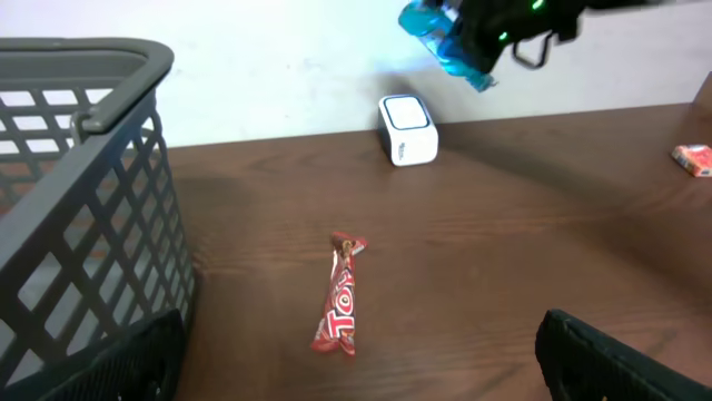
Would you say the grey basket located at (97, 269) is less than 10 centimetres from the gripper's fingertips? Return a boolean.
False
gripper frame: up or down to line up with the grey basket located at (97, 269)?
Down
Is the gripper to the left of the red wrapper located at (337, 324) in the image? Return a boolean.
False
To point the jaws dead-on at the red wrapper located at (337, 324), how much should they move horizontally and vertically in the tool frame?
Left by 0.9 inches, down by 8.4 inches
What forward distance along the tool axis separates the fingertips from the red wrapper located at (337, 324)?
8.4 inches
